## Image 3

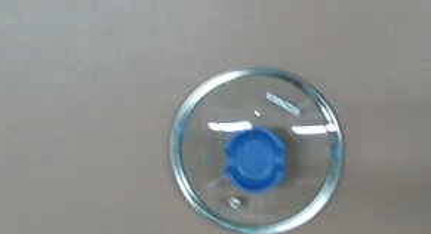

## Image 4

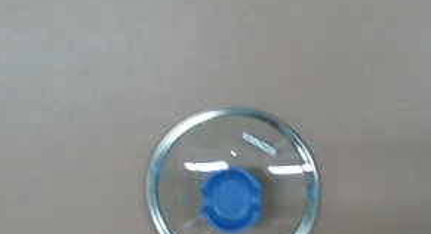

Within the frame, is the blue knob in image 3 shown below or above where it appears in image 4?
above
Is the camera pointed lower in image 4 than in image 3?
no
